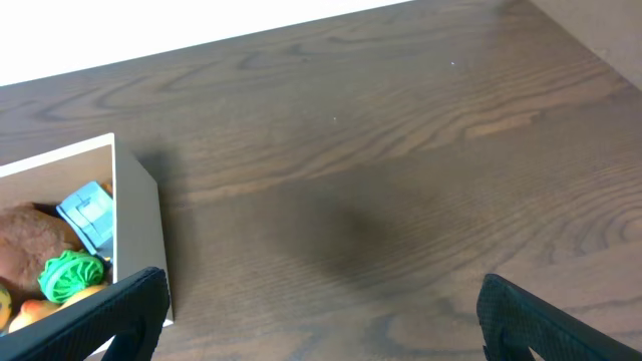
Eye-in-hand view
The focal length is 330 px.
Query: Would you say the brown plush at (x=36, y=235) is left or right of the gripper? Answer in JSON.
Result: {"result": "left"}
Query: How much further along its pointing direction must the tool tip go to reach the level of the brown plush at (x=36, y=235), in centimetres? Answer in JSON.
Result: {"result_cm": 18.9}
